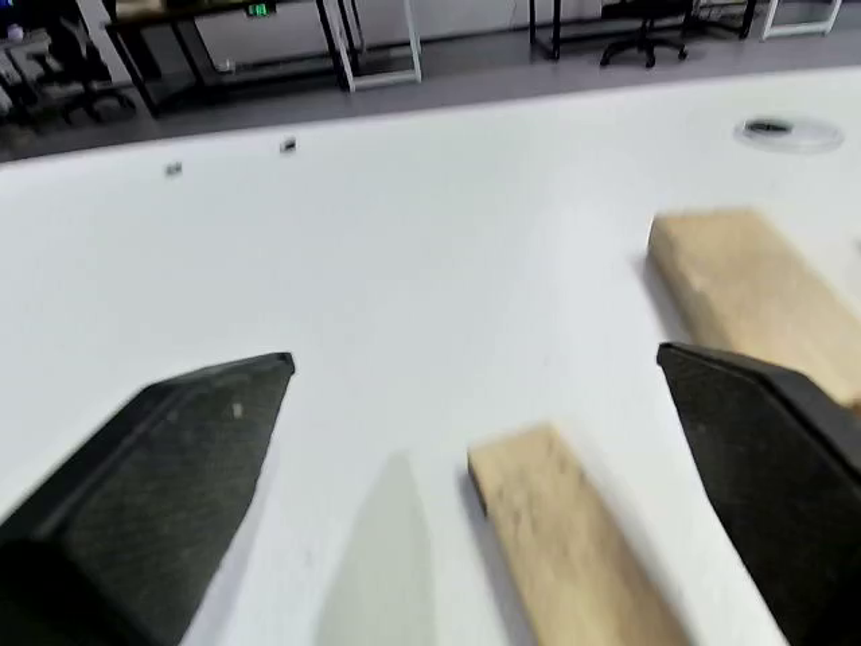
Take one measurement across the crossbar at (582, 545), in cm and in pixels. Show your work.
Real size: about 3.0 cm
Edge pixels: (512, 575), (622, 528)
Size in the image = sqrt((622 - 512)^2 + (575 - 528)^2) = 120 px
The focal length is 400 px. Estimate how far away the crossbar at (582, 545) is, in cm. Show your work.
Depth = focal length * real size / size in the image = 400 * 3.0 / 120 = 10.0 cm
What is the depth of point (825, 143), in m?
0.281
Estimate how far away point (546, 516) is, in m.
0.105
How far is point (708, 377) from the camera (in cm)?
7.9
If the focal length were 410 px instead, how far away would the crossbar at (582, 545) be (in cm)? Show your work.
Depth = focal length * real size / size in the image = 410 * 3.0 / 120 = 10.2 cm
